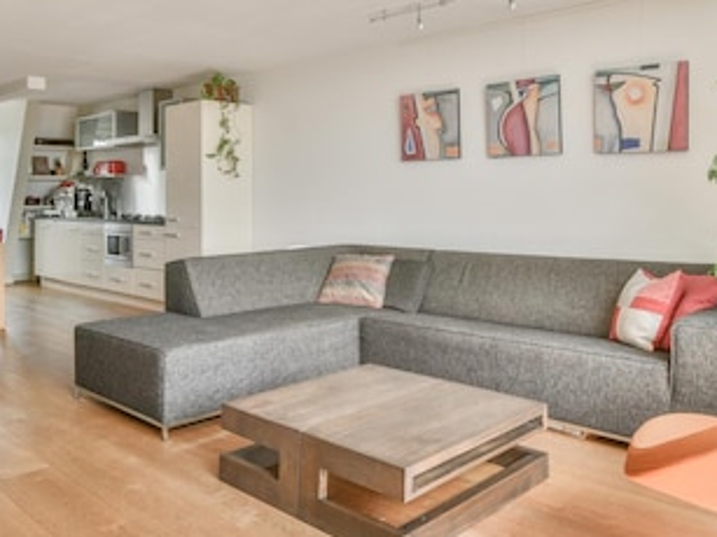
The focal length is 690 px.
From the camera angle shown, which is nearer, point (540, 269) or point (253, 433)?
point (253, 433)

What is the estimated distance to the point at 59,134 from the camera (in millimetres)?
8507

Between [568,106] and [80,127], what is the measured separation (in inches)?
233

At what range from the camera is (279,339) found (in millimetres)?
3649

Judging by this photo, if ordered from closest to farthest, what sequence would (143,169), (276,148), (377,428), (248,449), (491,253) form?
(377,428) < (248,449) < (491,253) < (276,148) < (143,169)

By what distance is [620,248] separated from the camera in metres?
4.31

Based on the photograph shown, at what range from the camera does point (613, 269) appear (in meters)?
3.91

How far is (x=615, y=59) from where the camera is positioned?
13.7ft

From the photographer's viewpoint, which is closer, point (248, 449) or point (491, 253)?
point (248, 449)

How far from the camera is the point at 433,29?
15.6 ft

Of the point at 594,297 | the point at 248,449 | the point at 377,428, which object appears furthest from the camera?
the point at 594,297

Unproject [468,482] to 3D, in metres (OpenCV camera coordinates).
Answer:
(0.40, 0.81, 2.86)

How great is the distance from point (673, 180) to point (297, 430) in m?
2.75

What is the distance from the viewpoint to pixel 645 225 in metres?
4.19

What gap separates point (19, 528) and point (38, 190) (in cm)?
727

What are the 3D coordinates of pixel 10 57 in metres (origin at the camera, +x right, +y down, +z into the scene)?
(-2.89, -1.75, 5.27)

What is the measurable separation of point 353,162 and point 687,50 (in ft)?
8.14

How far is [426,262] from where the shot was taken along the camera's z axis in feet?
14.9

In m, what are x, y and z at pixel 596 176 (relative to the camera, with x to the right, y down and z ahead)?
(1.41, -0.58, 4.34)

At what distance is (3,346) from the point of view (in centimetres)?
492

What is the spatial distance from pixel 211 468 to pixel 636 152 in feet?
9.66

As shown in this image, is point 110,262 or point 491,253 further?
point 110,262

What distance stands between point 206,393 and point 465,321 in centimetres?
155
